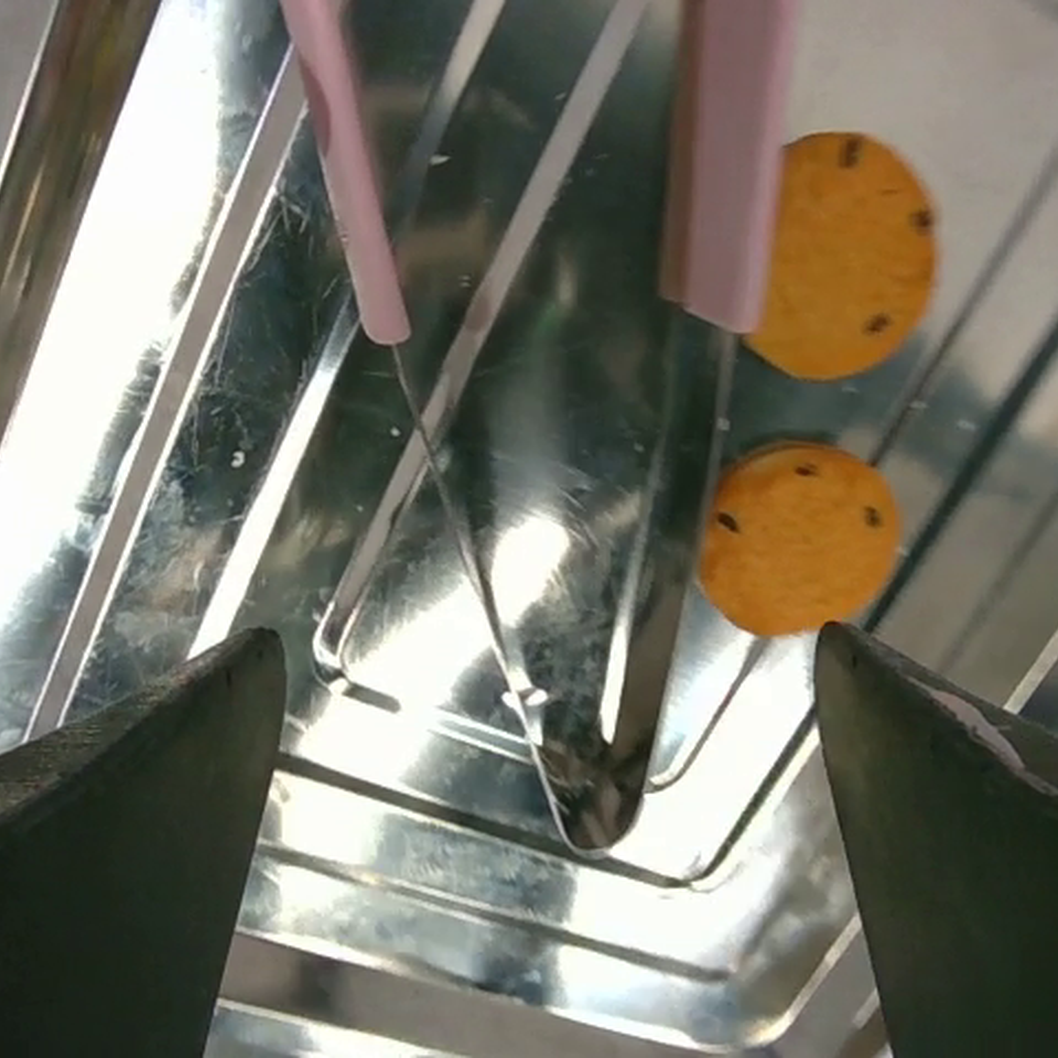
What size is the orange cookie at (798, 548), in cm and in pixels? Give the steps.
Physical size ≈ 4.0 cm
Endpoints: (776, 632), (827, 445)
Size in pixels = sqrt((827 - 776)^2 + (632 - 445)^2) = 194 px
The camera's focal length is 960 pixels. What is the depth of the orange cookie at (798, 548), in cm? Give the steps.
Depth = focal length * physical size / size in pixels = 960 * 4.0 / 194 = 19.8 cm
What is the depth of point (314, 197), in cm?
16.3
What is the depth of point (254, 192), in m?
0.161
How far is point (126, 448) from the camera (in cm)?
17.3
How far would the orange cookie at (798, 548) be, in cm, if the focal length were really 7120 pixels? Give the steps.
Depth = focal length * physical size / size in pixels = 7120 * 4.0 / 194 = 146.8 cm
